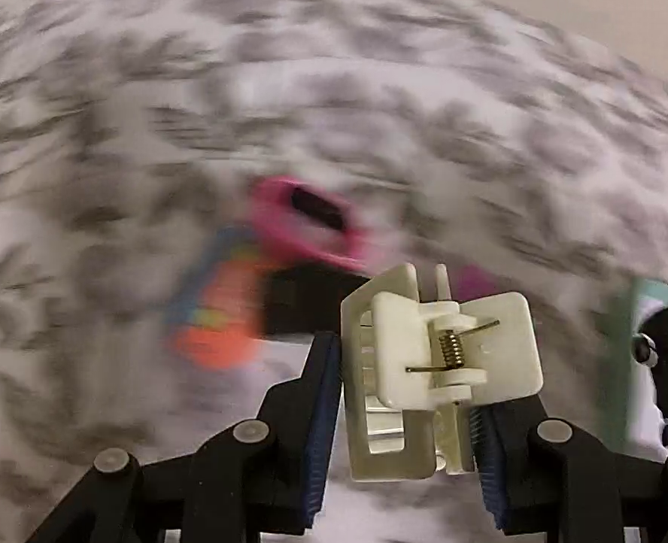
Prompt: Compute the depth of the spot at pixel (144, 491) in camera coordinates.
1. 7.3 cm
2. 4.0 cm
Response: 1

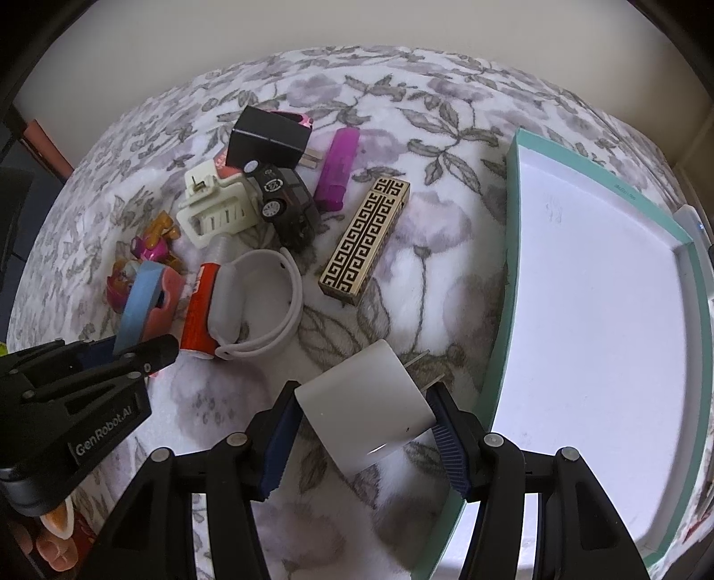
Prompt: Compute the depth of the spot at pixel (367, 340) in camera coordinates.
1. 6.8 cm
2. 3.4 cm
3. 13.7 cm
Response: 3

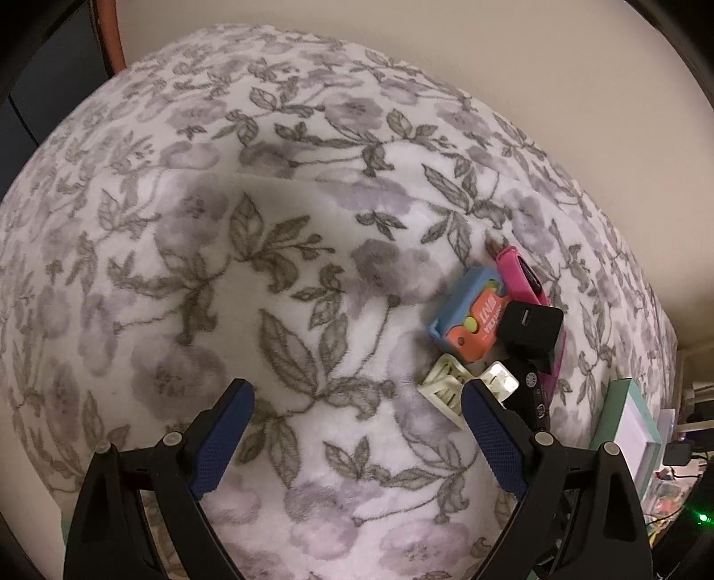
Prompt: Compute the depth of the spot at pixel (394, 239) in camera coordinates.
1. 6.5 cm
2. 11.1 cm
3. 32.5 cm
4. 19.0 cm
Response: 4

